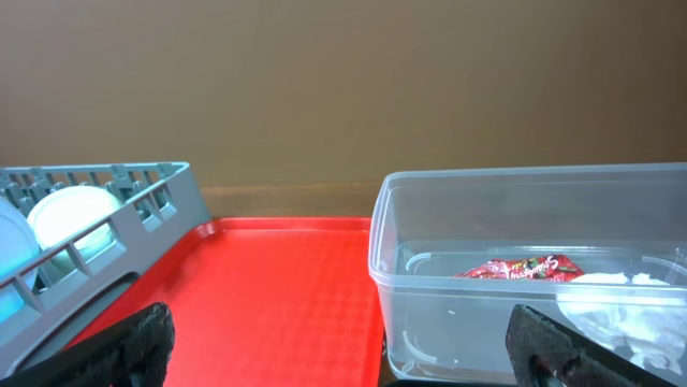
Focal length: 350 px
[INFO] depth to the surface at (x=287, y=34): 54.7 centimeters
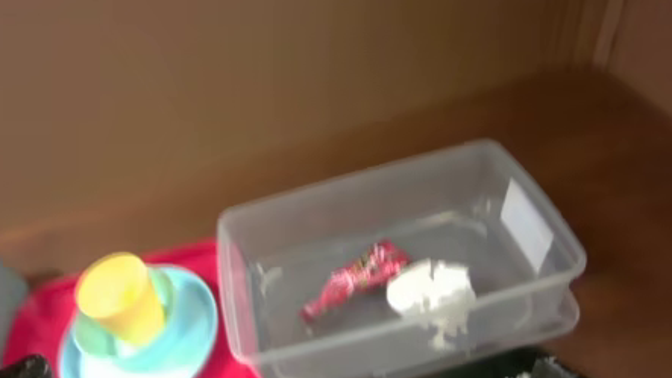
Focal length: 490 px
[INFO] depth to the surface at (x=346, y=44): 66.8 centimeters
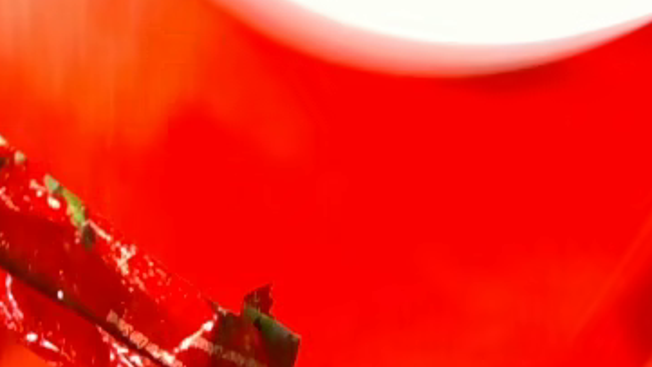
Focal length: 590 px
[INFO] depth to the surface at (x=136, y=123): 16.9 centimeters
